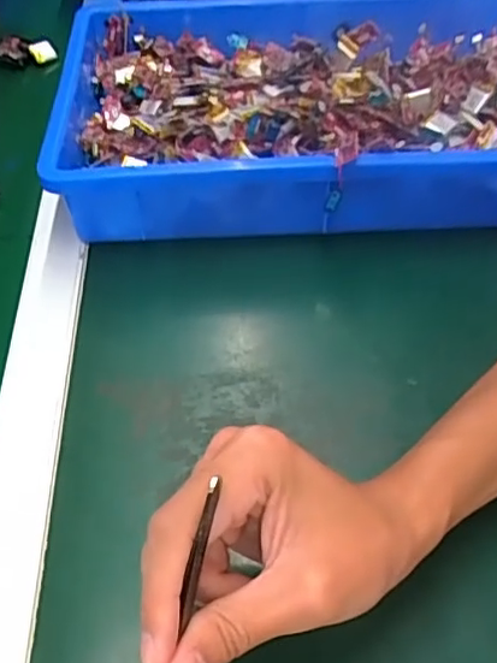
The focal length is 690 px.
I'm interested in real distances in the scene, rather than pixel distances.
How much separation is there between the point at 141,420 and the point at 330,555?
17.8cm

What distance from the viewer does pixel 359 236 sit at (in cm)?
50.9

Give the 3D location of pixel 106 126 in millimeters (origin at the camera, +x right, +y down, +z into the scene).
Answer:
(-110, -153, 557)

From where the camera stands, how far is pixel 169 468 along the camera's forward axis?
0.372 metres

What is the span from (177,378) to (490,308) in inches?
7.94

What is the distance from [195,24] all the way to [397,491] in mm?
466

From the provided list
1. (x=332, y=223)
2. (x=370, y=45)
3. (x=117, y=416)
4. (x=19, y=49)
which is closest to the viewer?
(x=117, y=416)

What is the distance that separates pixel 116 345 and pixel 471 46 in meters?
0.354

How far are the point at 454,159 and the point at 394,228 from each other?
0.061m

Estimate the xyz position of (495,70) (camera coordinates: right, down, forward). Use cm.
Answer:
(18.2, -18.9, 56.0)

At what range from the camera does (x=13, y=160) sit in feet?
5.883

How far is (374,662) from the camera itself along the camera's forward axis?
30.2cm

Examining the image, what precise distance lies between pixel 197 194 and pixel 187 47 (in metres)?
0.210

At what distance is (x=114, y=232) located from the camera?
494 mm

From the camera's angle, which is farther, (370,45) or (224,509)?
(370,45)

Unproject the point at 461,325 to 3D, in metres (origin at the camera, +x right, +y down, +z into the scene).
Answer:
(0.132, -0.002, 0.441)

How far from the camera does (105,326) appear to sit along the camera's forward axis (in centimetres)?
45.6

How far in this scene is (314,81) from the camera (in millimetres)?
543

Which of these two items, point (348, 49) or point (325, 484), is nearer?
point (325, 484)

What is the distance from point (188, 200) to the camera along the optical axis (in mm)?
471

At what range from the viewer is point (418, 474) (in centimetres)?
29.6

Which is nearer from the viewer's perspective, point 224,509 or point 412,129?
point 224,509

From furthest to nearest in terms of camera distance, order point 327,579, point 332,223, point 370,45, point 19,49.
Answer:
point 19,49
point 370,45
point 332,223
point 327,579
